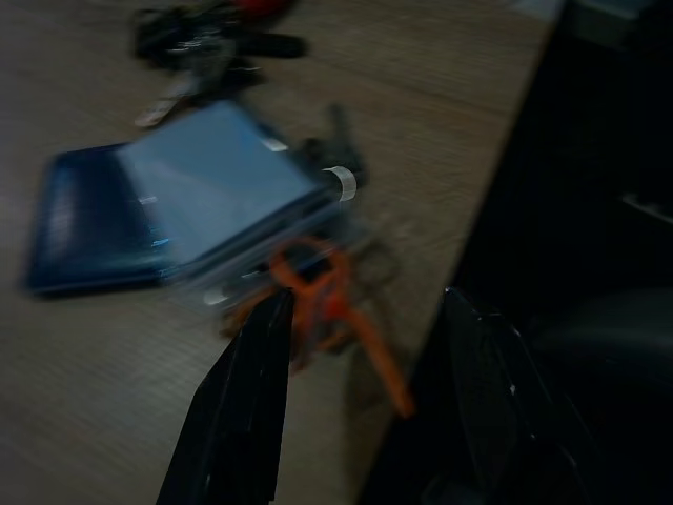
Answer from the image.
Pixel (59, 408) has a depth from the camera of fourteen centimetres.
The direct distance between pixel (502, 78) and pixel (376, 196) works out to nine centimetres.
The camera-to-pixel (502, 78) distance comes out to twenty centimetres.
